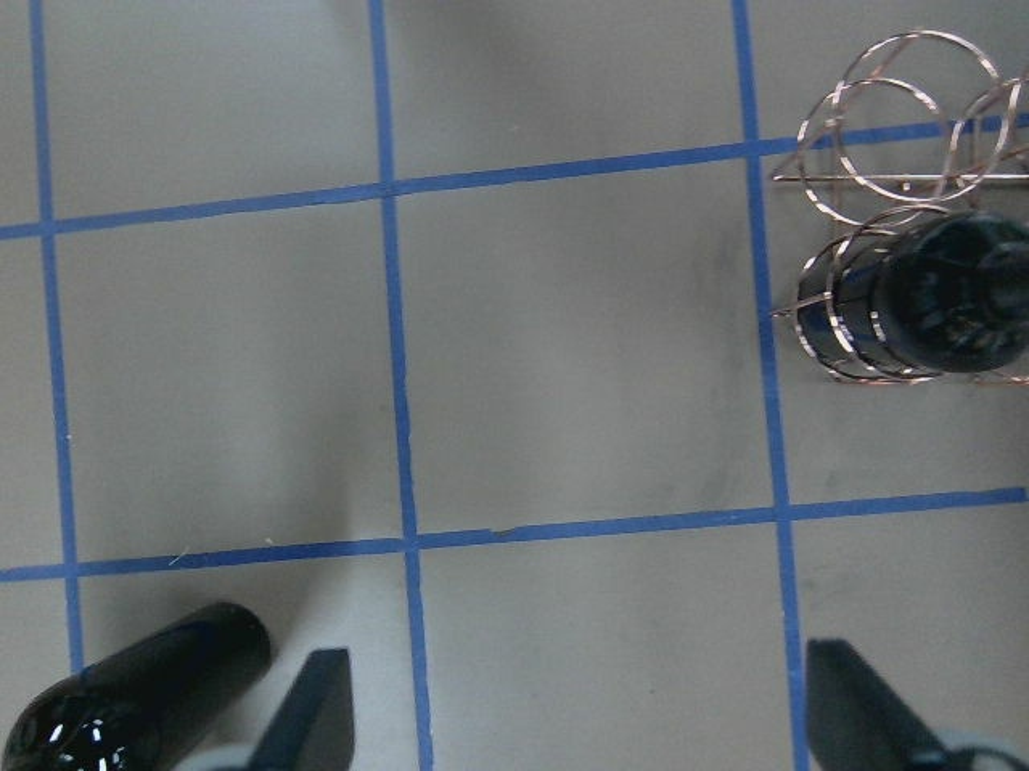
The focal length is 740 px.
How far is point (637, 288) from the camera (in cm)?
48.7
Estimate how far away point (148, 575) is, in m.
0.51
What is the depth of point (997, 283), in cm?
28.5
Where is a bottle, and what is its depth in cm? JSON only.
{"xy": [941, 288], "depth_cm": 30.8}
